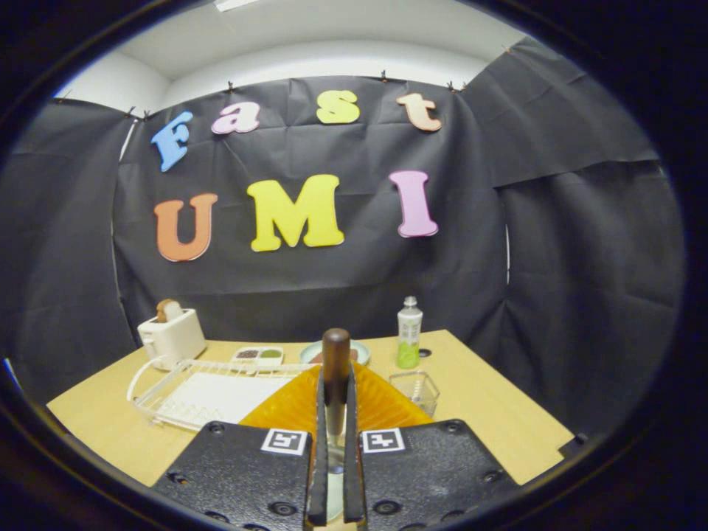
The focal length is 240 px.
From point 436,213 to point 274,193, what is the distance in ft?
2.040

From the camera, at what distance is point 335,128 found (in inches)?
32.38

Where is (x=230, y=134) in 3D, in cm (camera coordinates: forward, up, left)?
(75.0, 64.4, 50.5)

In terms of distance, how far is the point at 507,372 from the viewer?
31.80 inches

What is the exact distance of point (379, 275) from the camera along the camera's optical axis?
869 millimetres

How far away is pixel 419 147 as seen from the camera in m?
0.870

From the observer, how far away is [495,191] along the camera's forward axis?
881 mm

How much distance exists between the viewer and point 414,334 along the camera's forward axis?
0.531m

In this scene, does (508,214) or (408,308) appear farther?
(508,214)

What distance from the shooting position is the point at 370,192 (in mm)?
858

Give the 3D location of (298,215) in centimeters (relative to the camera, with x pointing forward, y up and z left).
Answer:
(82.8, 20.8, 19.9)

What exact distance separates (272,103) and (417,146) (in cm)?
68.4

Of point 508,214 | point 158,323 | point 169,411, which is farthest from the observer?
point 508,214

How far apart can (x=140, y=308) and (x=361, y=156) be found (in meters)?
1.228

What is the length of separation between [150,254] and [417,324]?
104.5cm

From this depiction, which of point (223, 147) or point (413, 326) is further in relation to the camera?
point (223, 147)

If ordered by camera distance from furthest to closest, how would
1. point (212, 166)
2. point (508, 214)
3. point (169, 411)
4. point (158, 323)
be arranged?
point (508, 214) > point (212, 166) > point (158, 323) > point (169, 411)

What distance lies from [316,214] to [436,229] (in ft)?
1.514

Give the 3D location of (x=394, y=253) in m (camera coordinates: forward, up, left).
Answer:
(0.872, 0.052, -0.152)

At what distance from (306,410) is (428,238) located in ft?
2.917

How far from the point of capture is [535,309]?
0.718m

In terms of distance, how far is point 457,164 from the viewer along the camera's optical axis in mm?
879

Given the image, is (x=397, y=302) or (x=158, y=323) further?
(x=397, y=302)
